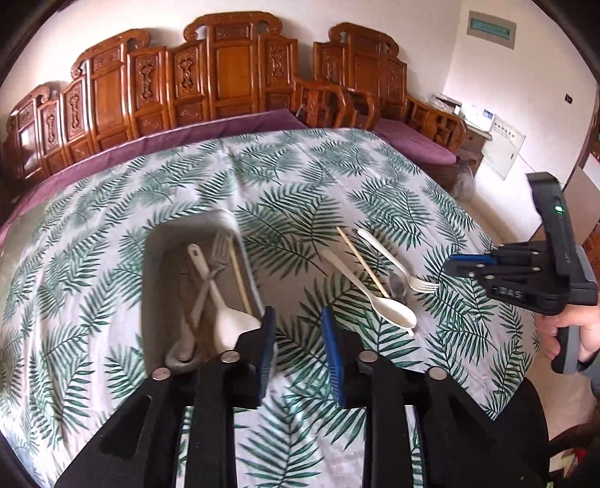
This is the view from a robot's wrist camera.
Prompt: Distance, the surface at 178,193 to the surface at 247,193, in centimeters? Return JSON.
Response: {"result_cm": 13.5}

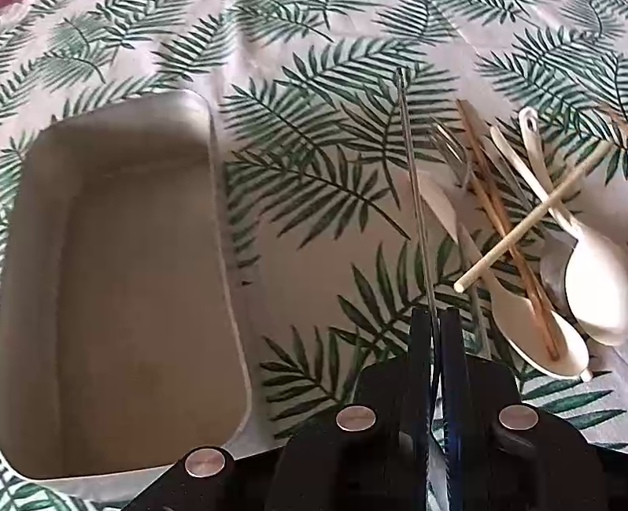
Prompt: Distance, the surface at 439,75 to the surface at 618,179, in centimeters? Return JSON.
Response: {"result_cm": 16.0}

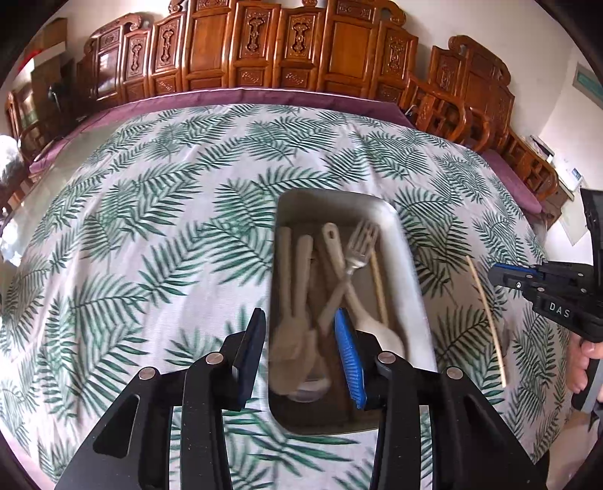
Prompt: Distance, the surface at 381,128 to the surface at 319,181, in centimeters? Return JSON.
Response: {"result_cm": 30.7}

